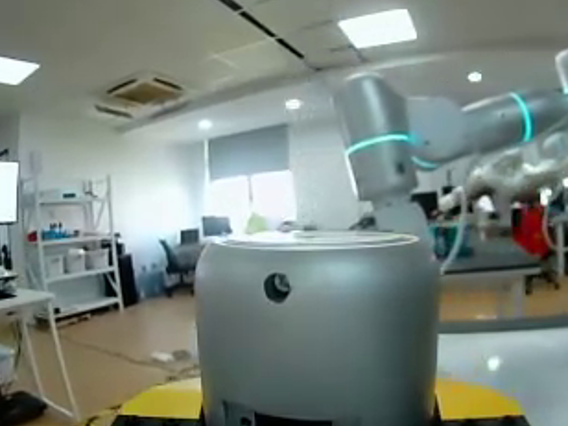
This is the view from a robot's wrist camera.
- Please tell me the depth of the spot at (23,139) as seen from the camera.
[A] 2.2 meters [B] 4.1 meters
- B
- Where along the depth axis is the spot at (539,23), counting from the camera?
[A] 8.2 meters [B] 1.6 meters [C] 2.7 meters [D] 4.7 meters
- C
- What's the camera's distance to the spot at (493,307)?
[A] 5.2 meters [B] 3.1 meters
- B
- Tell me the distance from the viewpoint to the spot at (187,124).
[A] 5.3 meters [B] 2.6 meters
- A
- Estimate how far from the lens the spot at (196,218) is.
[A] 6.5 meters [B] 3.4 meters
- A
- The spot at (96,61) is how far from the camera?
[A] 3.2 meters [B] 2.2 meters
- A
